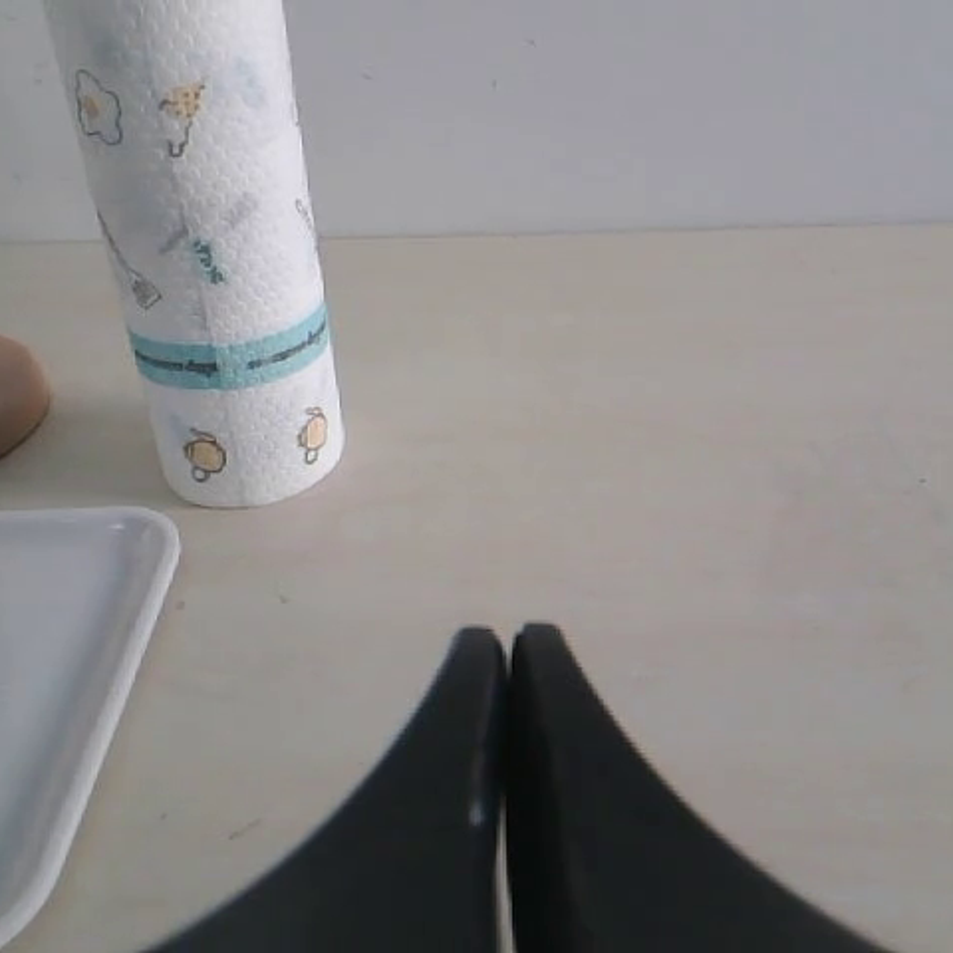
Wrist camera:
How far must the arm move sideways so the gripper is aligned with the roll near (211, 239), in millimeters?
Looks like 108mm to the left.
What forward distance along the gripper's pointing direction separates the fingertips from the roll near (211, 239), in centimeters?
Roughly 26.4cm ahead of the tips.
